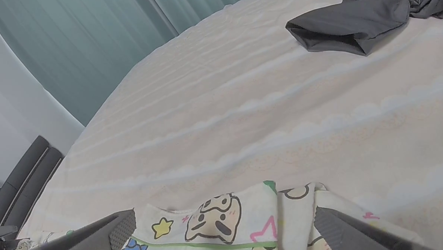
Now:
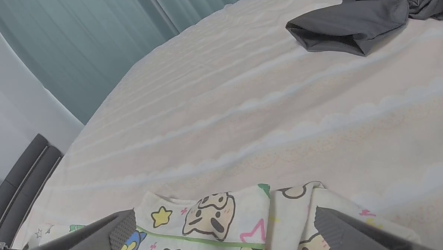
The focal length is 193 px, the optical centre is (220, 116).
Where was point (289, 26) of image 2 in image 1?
[289, 25]
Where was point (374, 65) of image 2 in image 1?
[376, 64]
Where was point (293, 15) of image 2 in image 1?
[293, 15]
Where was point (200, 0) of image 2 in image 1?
[200, 1]
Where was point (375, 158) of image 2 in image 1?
[377, 159]
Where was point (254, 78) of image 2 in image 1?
[254, 78]
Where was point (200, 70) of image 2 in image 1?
[200, 71]
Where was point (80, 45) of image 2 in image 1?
[80, 47]
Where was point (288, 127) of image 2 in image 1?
[289, 128]
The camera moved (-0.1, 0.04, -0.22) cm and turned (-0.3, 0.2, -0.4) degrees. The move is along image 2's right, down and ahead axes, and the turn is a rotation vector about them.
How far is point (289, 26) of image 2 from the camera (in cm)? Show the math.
In image 1: (289, 25)
Lens distortion: too large to triangulate
Estimated depth ≈ 27.0 cm
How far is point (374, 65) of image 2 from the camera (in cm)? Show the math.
In image 1: (376, 64)
Lens distortion: too large to triangulate
Estimated depth ≈ 17.2 cm
